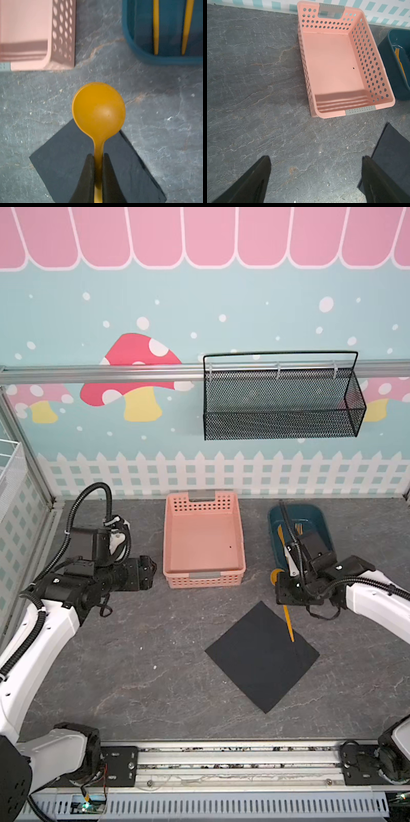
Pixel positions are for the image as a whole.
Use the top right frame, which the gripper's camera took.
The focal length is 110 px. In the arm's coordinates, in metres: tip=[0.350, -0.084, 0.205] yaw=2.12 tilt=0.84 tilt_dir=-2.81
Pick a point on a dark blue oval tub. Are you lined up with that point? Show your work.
Dark blue oval tub: at (403, 95)
Spot straight below the gripper: (294, 150)
Offset right in the image ≈ 0.330 m
Offset up in the image ≈ 0.145 m
Image right, in the arm's axes = (cos(yaw), sin(yaw)) = (cos(2.12), sin(2.12)) = (-0.522, 0.853)
Image up, in the arm's axes = (-sin(yaw), cos(yaw)) = (-0.853, -0.522)
Move = offset right × image right + offset up × image up = 0.330 × (-0.522, 0.853) + 0.145 × (-0.853, -0.522) = (-0.296, 0.206) m
Target = tip + move = (0.350, -0.084) + (-0.296, 0.206) = (0.054, 0.122) m
Length of the move = √((-0.296)² + 0.206²) = 0.361 m
Lined up (within 0.02 m)? 0.361 ≥ 0.02, so no
